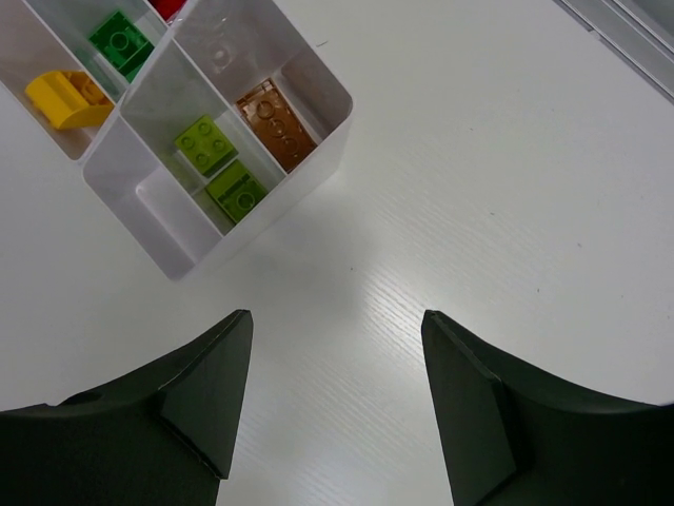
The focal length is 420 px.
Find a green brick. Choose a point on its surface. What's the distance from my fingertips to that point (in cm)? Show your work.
Where the fingertips would meet: pixel (336, 318), depth: about 14.9 cm
Green brick: pixel (237, 192), depth: about 30.5 cm
Forward = object depth - fingertip depth = 30.5 - 14.9 = 15.6 cm
Right of the fingertips: about -7.6 cm
Down from the fingertips: about -7.0 cm
Distance = sqrt(forward^2 + right^2 + down^2) = sqrt(15.6^2 + (-7.6)^2 + (-7.0)^2) = 18.7 cm
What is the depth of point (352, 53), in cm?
32.7
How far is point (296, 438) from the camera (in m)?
0.331
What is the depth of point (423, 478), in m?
0.336
